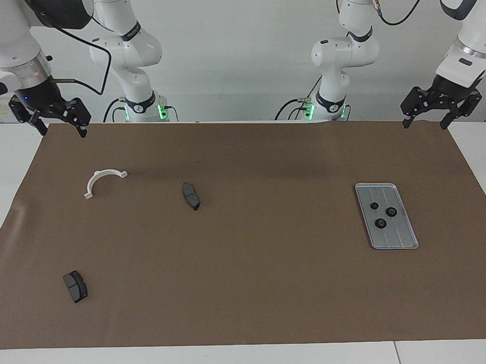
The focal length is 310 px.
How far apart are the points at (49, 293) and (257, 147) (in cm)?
79.8
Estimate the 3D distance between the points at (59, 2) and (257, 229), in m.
0.731
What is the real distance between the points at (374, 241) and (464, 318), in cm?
29.1
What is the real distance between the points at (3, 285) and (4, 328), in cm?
11.9
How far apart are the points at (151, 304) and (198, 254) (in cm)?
18.4
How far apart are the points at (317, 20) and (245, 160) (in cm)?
91.7
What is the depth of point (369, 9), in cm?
99.5
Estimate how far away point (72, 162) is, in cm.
111.3
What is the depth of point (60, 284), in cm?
85.9
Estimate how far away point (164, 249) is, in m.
0.926
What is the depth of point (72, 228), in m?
0.963
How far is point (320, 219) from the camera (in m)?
0.995
